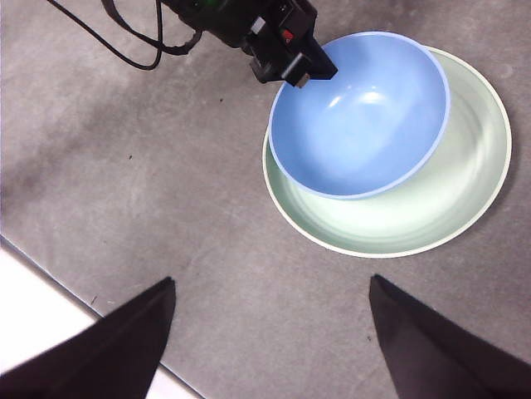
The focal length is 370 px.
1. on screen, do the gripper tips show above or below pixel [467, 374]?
The gripper tips appear above pixel [467, 374] in the frame.
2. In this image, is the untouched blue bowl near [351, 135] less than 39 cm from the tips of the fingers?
yes
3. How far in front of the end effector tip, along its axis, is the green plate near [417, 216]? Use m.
For the fingertips to be even with the green plate near [417, 216], the arm must advance 0.176 m.
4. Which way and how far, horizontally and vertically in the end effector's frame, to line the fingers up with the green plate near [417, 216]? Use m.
The alignment correction needed for the green plate near [417, 216] in the gripper's own frame is 0.118 m to the right and 0.053 m down.
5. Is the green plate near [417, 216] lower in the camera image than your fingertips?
No.
